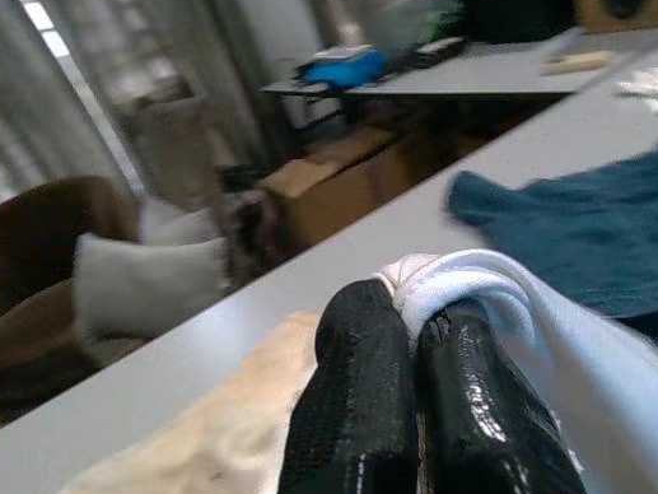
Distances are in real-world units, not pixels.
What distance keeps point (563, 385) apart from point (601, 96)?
2.846 ft

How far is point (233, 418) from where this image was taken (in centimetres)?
39.0

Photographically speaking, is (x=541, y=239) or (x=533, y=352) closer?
(x=533, y=352)

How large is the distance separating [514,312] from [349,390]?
0.129 feet

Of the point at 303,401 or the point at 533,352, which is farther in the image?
the point at 533,352

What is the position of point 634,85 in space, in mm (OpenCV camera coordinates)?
(483, -255, 793)

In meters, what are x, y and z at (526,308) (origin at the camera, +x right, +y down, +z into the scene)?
(0.036, 0.011, 0.091)

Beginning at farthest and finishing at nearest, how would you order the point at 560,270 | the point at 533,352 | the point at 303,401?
the point at 560,270
the point at 533,352
the point at 303,401

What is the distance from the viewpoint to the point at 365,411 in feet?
0.203

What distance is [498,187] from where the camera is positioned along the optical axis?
0.613m

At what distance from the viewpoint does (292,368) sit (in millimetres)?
455

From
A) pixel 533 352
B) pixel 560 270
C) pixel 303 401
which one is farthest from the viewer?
pixel 560 270

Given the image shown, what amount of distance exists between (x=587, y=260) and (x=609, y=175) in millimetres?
175

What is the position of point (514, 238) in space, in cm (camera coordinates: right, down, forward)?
(19.8, -0.9, 54.0)

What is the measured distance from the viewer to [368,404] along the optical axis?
0.206ft

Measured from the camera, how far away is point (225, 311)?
0.675 m

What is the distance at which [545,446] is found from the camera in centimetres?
5.9

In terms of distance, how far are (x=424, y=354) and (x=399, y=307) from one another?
0.43 inches

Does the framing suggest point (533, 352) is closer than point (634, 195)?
Yes

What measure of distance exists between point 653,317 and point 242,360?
37.0 centimetres

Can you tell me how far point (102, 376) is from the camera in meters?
0.642

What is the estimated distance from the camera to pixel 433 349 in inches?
2.85

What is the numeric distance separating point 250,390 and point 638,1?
1.117 m
